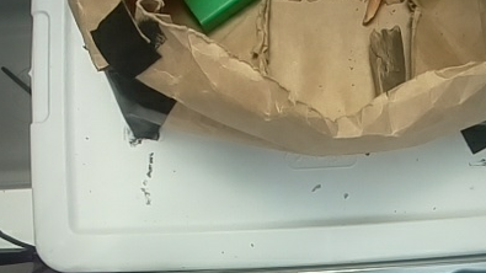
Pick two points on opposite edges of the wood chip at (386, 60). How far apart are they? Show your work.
Physical size ≈ 2.3 cm
Endpoints: (369, 63), (403, 58)
Size in pixels = √((403 − 369)² + (63 − 58)²) = 34 px
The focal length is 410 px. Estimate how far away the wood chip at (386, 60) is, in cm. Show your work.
Depth = focal length × physical size / size in pixels = 410 × 2.3 / 34 = 27.7 cm
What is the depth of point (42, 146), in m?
0.289
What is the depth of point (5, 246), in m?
0.292
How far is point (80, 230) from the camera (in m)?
0.287
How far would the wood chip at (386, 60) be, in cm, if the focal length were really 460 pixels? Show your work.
Depth = focal length × physical size / size in pixels = 460 × 2.3 / 34 = 31.1 cm
